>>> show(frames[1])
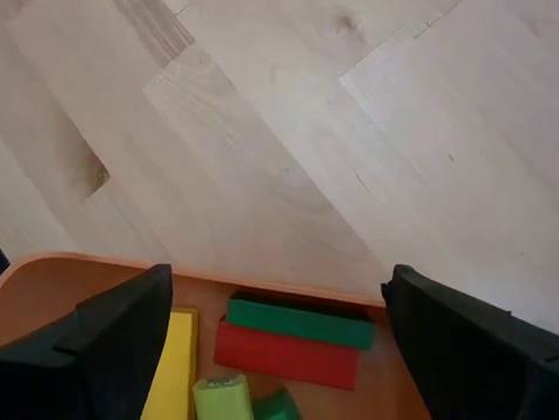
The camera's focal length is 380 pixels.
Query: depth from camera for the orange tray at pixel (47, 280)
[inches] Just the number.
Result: 6.6
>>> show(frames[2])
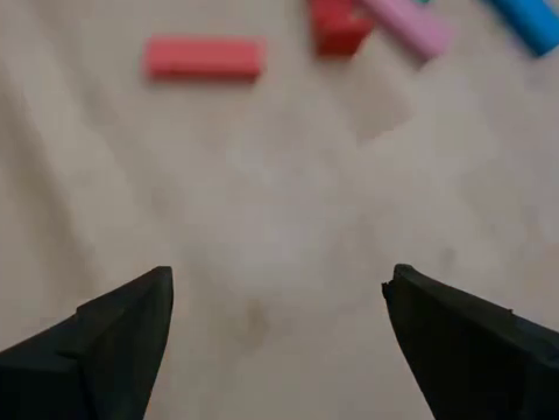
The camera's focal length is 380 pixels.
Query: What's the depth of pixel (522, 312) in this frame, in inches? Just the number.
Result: 10.1
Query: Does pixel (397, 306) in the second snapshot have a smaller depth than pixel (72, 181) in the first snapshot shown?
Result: yep
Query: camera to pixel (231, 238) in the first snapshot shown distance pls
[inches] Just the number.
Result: 8.8
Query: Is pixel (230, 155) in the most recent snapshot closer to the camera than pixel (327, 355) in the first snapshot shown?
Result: nope
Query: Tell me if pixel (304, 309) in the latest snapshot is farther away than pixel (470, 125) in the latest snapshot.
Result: nope
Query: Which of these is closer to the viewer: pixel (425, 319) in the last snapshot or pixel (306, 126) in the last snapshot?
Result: pixel (425, 319) in the last snapshot
